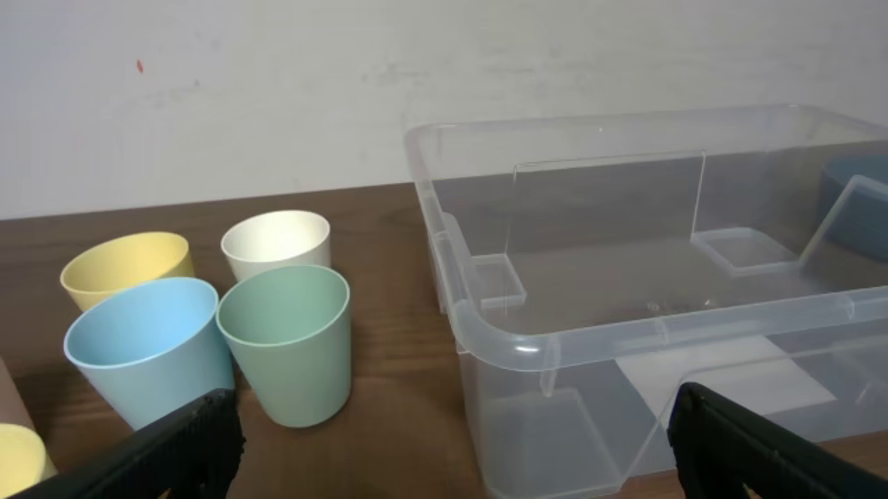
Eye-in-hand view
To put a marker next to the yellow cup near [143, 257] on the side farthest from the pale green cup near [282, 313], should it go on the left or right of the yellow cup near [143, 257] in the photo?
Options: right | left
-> left
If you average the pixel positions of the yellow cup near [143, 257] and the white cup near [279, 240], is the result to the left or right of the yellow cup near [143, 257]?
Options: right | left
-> right
